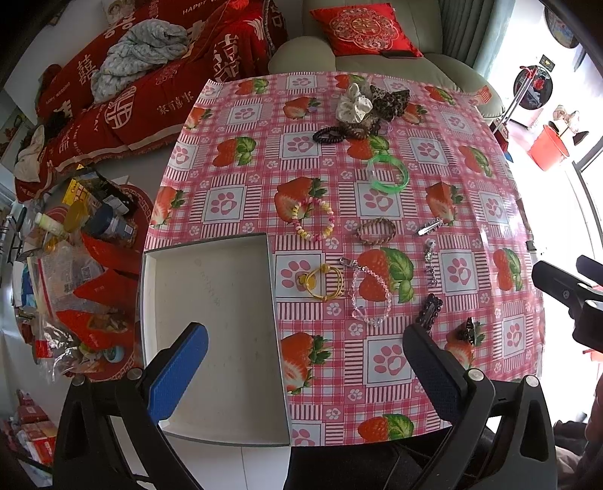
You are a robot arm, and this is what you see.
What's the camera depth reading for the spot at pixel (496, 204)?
0.343 m.
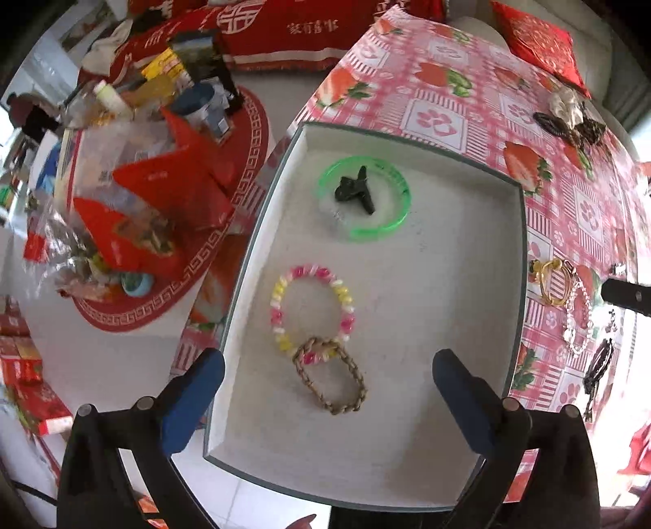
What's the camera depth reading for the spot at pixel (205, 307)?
0.189 m.
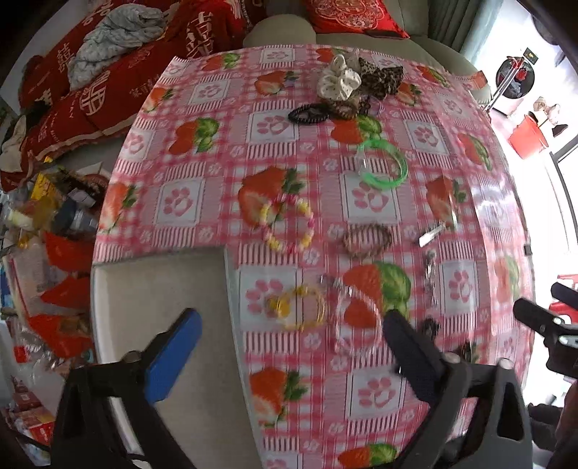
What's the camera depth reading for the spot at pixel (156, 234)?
0.267 m.
